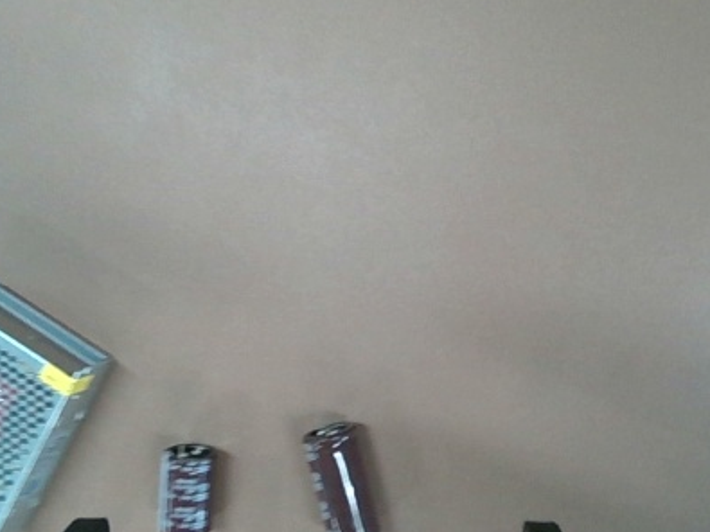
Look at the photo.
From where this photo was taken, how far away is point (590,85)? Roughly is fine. about 14 inches
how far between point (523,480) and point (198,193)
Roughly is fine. about 9 inches
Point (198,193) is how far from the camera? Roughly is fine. about 16 inches
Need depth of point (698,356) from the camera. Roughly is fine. about 14 inches
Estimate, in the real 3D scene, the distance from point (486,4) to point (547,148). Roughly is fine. about 3 inches
